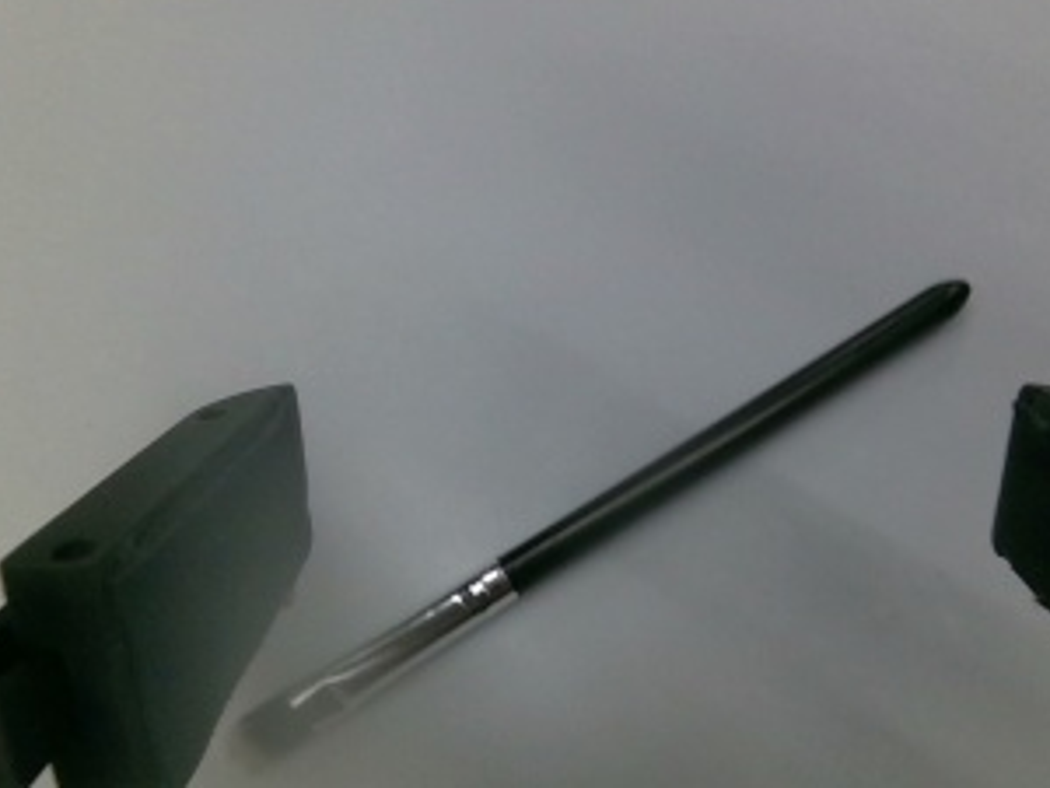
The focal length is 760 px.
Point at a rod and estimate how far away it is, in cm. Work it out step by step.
Position in the image: (341, 688)
Opposite edges: (253, 741), (964, 280)
Span in the image = √((964 − 253)² + (741 − 280)²) = 847 px
Real span ≈ 15.4 cm
Distance from the camera = focal length × real span ÷ span in the image = 760 × 15.4 ÷ 847 = 13.8 cm
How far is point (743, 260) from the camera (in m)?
0.156
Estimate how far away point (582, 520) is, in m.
0.136
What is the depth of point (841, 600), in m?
0.132
